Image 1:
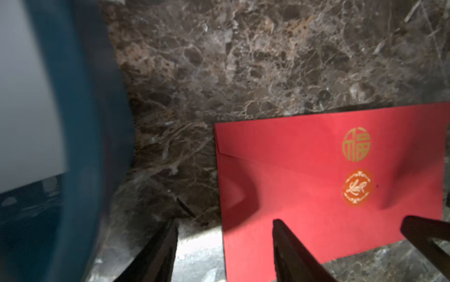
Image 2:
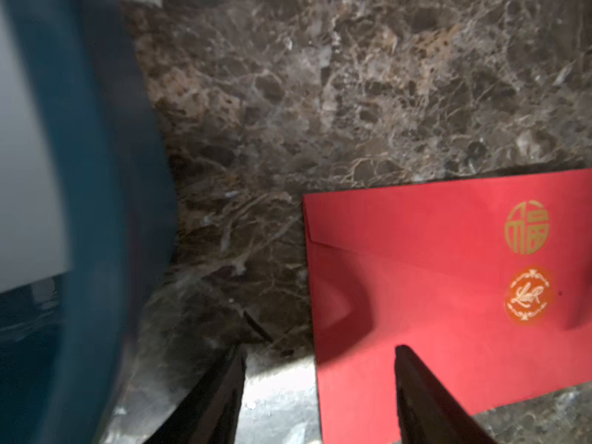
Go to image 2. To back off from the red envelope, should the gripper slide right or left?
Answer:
left
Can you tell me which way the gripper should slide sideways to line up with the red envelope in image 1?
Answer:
right
